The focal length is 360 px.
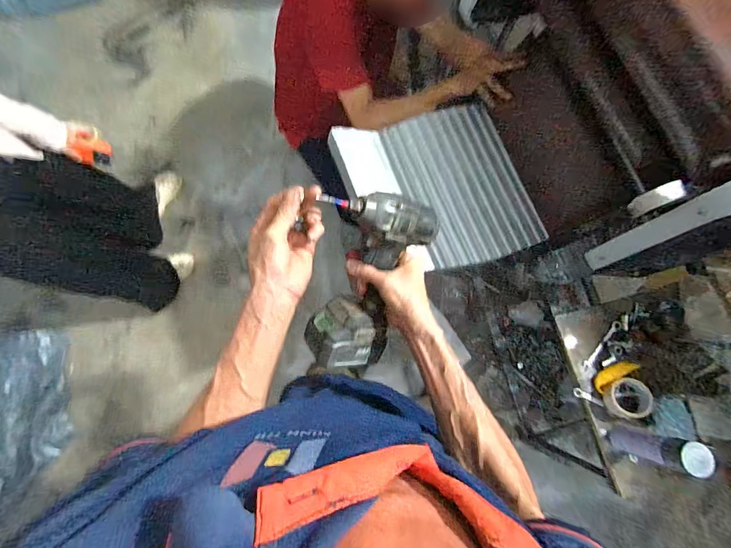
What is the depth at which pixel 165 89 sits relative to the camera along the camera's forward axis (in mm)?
1813

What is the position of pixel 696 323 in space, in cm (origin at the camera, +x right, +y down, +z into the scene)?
(83.6, 12.4, 92.2)

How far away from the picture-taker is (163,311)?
1.60 m

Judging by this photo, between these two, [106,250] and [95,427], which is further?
[95,427]

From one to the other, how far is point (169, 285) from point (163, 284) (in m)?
0.02

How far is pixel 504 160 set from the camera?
2.926ft

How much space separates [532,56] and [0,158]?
1192mm

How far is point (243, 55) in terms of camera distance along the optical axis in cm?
190.8

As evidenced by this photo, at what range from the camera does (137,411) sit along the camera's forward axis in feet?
5.17

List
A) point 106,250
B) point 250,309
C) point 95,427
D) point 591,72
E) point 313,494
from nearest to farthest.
point 313,494 → point 250,309 → point 591,72 → point 106,250 → point 95,427

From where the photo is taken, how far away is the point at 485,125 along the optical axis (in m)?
0.91

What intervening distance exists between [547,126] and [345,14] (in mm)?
623

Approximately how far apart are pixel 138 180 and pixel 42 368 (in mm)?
871

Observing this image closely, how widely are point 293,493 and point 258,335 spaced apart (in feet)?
0.75

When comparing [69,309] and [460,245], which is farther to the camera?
[69,309]

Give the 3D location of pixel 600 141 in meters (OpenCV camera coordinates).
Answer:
(0.455, -0.256, 0.706)

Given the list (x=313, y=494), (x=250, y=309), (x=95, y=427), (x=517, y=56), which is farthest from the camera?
(x=95, y=427)

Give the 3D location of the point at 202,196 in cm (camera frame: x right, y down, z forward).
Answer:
(-74.6, -35.5, 167.2)

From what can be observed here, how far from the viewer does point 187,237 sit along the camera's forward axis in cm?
162.8

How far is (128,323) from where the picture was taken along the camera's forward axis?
1550 mm

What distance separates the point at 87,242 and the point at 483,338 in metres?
1.50

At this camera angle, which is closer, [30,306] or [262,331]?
[262,331]

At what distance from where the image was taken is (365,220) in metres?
0.44
